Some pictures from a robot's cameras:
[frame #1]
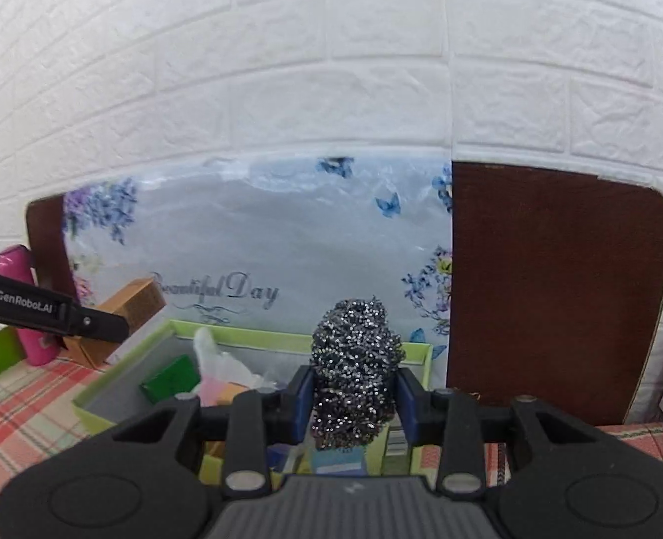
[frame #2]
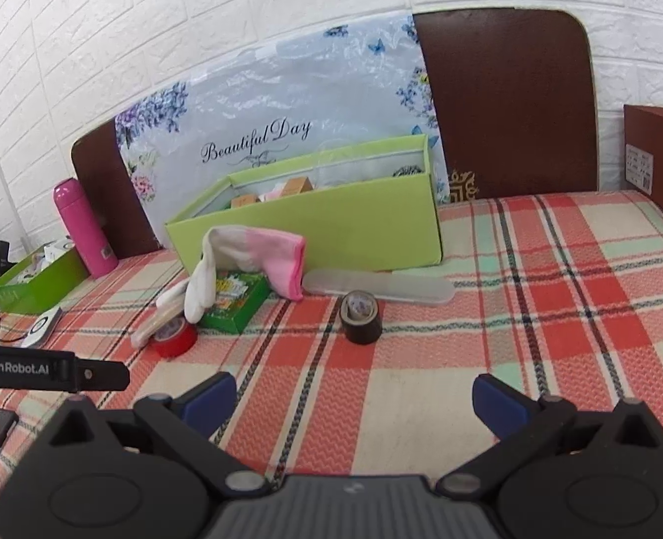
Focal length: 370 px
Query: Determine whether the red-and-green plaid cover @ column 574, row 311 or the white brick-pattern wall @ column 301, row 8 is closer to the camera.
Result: red-and-green plaid cover
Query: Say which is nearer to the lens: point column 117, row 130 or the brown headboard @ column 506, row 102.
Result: brown headboard @ column 506, row 102
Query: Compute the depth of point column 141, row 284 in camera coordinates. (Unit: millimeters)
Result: 484
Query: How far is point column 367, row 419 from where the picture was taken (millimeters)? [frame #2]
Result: 208
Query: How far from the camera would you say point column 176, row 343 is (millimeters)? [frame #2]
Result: 313
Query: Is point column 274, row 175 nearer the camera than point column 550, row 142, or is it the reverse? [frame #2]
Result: point column 550, row 142
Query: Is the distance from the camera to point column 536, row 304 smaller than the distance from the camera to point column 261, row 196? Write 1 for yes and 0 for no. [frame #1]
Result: 1
